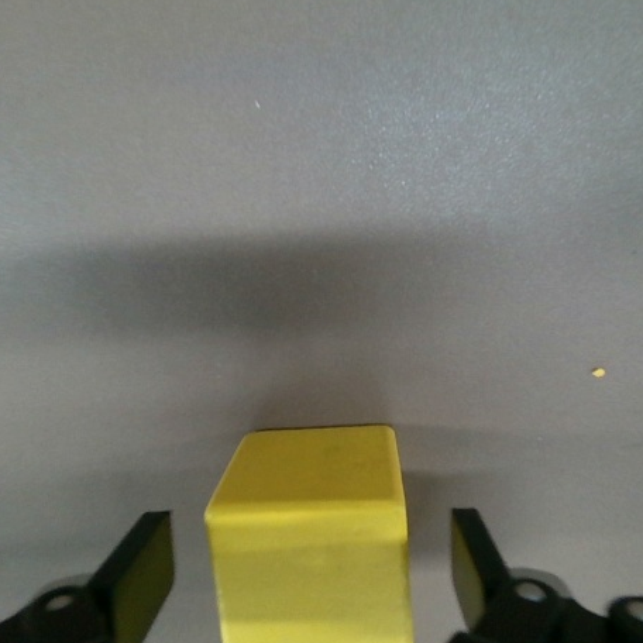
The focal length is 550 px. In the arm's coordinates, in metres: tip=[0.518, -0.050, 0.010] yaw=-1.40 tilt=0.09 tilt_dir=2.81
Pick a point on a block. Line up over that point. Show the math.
Block: pixel (308, 546)
Where the gripper would land: (311, 526)
Offset right in the picture ≈ 0.002 m
Offset up in the picture ≈ 0.012 m, ignoring height (the point only appears below the landing spot because of the viewpoint)
Picture right, in the arm's axes = (cos(yaw), sin(yaw)) = (cos(-1.40), sin(-1.40)) = (0.170, -0.985)
Picture up, in the arm's axes = (-sin(yaw), cos(yaw)) = (0.985, 0.170)
Move = offset right × picture right + offset up × picture up = 0.002 × (0.170, -0.985) + 0.012 × (0.985, 0.170) = (0.012, 0.000) m
New position = tip + move = (0.518, -0.050) + (0.012, 0.000) = (0.530, -0.050) m
Distance to move = √(0.012² + 0.000²) = 0.012 m
Lined up before moving (within 0.02 m)? 0.012 < 0.02, so yes
